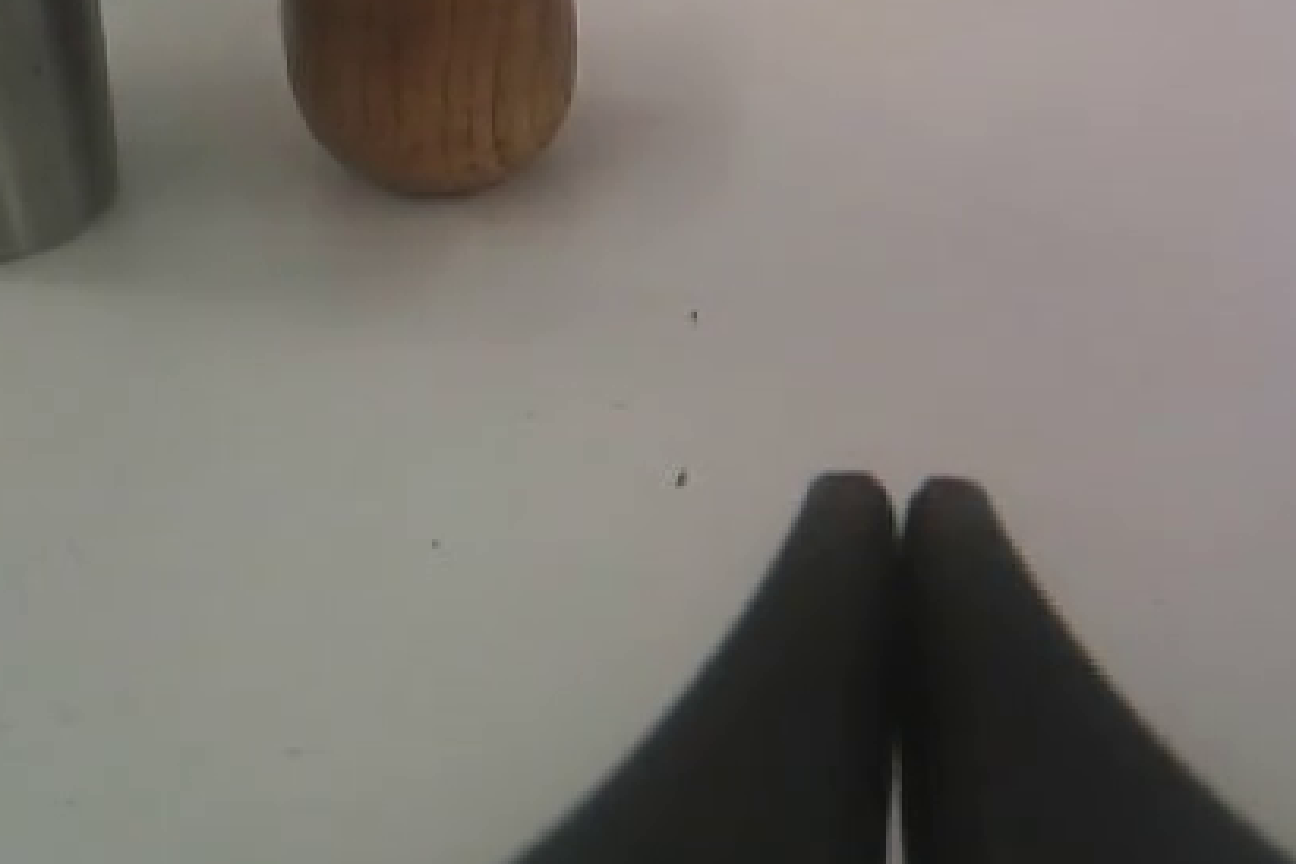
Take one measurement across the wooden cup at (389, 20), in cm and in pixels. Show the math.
Actual span ≈ 7.9 cm
Edge pixels: (285, 20), (575, 20)
Apparent span = 575 − 285 = 290 px
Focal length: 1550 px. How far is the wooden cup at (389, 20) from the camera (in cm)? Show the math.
Distance = focal length × actual span ÷ apparent span = 1550 × 7.9 ÷ 290 = 42.2 cm
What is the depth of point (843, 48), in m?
0.549
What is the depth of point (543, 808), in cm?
29.7
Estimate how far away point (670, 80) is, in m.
0.519
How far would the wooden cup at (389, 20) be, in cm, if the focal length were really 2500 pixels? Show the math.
Distance = focal length × actual span ÷ apparent span = 2500 × 7.9 ÷ 290 = 68.1 cm
